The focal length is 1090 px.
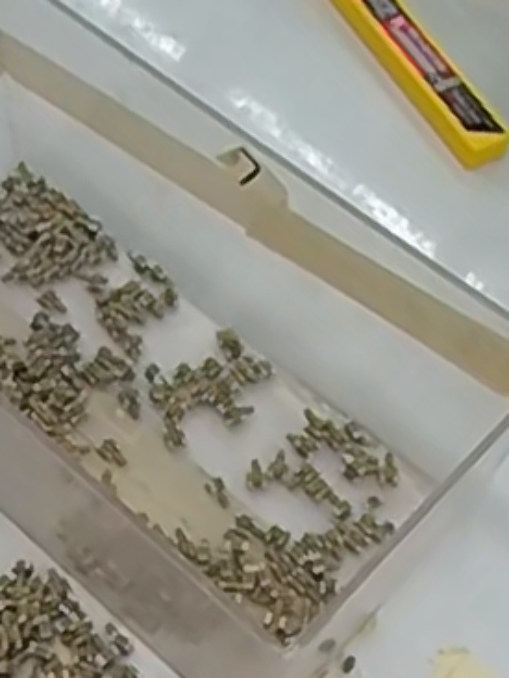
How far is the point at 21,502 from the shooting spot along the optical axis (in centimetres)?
27.2

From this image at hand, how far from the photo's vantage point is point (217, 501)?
0.278 meters

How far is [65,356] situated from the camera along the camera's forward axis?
0.976 feet

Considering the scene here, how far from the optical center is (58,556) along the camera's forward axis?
0.267m

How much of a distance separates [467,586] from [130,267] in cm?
12.9

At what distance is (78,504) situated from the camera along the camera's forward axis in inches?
10.70

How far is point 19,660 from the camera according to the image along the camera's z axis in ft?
0.814

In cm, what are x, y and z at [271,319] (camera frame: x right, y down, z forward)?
(0.4, -0.5, 31.2)

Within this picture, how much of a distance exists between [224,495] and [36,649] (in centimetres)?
6.3

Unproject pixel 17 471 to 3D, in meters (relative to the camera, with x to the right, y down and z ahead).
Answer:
(-0.061, 0.034, 0.275)

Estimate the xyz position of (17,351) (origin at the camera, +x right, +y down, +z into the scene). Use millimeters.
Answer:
(-65, 3, 297)

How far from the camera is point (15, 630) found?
0.823 ft

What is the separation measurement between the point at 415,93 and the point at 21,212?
131 mm

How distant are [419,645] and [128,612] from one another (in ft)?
0.235

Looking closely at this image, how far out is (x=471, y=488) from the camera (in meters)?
0.285

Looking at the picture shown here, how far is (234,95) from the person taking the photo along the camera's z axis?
0.371 meters

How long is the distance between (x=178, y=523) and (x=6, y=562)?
4.5cm
